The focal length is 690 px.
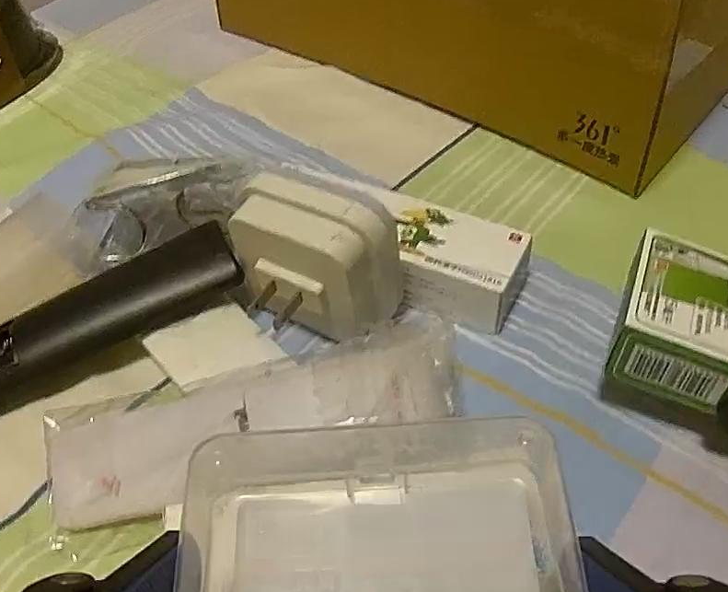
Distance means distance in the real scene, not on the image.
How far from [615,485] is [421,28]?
0.265 meters

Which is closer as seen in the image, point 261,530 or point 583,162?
point 261,530

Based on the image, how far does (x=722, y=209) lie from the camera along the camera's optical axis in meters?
0.333

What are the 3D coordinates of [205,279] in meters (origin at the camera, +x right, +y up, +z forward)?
(-0.063, 0.007, 0.269)

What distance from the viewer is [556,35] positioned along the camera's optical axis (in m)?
0.310

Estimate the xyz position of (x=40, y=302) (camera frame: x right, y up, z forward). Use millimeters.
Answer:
(-142, 0, 279)

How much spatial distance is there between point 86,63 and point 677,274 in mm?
437

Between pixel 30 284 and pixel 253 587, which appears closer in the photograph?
pixel 253 587

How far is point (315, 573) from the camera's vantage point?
0.125 metres

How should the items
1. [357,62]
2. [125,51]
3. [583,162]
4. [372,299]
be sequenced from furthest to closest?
[125,51], [357,62], [583,162], [372,299]

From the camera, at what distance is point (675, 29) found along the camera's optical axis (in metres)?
0.266

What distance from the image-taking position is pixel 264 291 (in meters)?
0.259

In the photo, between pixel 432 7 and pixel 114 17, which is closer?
pixel 432 7

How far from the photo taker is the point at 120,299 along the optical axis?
10.45 inches

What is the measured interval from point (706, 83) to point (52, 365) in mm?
371

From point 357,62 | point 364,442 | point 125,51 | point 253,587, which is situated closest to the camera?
point 253,587

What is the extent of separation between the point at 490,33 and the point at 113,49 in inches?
11.78

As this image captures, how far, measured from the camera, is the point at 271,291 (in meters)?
0.258

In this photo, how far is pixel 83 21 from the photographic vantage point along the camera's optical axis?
0.530m

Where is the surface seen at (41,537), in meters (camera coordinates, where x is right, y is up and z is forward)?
(-0.118, -0.084, 0.219)

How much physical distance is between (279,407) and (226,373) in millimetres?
38

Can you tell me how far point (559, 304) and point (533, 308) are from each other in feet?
0.040

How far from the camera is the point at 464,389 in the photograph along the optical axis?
258 millimetres
